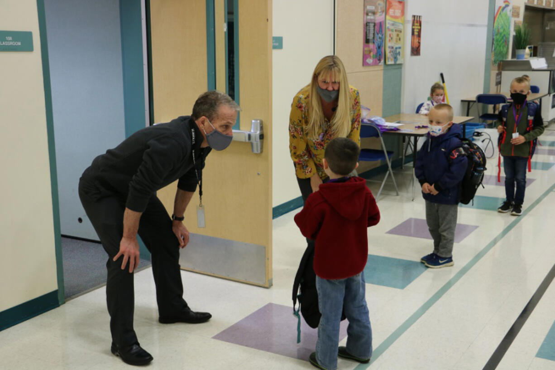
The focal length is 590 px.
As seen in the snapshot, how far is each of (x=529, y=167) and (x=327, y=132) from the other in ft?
15.3

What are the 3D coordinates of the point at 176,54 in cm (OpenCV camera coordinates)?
(-71, -92, 420)

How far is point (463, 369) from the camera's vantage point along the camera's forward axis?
3002 millimetres

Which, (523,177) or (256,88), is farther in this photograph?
(523,177)

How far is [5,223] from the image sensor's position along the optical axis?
11.2ft

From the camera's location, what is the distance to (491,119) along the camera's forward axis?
9680 mm

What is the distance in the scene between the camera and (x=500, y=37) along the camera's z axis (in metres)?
12.5

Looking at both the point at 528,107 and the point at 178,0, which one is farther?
the point at 528,107

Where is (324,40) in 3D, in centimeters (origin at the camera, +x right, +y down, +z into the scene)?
(51, -155, 636)

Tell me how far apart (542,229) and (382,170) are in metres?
2.89

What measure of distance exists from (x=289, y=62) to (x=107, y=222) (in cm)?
332

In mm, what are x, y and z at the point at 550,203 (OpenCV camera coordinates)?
(2953, 198, 6422)

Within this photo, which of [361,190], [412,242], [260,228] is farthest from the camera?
[412,242]

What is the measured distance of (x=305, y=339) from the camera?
3350 mm

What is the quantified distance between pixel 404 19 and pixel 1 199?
6128 mm

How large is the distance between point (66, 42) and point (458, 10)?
7097 millimetres

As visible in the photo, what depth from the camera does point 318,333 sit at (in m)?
3.08

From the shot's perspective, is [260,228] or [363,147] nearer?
[260,228]

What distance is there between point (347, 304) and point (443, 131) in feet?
5.99

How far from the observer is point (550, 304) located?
12.5 ft

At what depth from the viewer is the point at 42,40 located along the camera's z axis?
11.5 feet

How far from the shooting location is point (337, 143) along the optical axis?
2.83m

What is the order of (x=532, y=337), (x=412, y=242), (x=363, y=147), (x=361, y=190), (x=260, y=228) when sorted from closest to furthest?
(x=361, y=190), (x=532, y=337), (x=260, y=228), (x=412, y=242), (x=363, y=147)
